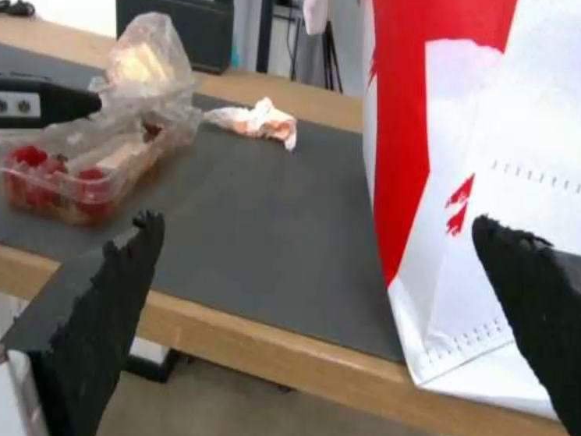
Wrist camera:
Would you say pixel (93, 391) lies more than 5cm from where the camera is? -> Yep
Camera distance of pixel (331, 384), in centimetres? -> 21.9
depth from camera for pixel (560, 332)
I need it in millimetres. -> 87
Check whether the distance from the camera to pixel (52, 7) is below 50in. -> Yep
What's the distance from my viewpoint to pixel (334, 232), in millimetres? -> 323
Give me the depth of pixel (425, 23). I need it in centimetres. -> 18.7
